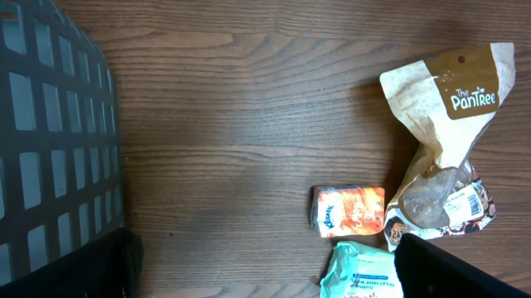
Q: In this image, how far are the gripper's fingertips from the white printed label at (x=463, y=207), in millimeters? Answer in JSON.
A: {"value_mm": 308}
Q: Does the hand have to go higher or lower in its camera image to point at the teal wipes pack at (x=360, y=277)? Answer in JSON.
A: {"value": "down"}
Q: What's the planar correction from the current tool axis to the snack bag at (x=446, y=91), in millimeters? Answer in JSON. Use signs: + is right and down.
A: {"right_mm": 167, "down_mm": -12}
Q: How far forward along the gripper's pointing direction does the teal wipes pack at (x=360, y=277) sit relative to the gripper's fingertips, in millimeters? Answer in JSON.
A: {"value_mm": 132}
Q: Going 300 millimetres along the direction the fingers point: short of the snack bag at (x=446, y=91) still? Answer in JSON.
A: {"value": false}
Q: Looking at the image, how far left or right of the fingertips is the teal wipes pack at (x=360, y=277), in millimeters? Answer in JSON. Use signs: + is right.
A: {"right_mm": 104}
